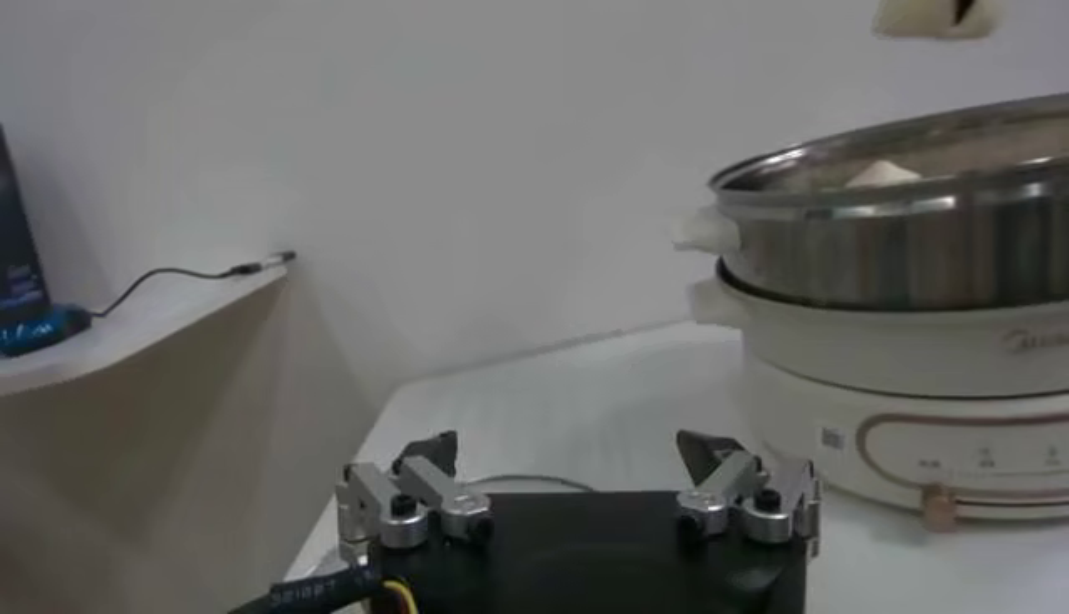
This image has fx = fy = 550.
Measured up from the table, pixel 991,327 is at 13.8 cm.
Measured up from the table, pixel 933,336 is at 13.3 cm.
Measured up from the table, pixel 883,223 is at 19.9 cm.
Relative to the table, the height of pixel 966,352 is 12.3 cm.
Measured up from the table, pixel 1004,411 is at 8.7 cm.
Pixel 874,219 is 20.2 cm above the table.
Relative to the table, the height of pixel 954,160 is 17.9 cm.
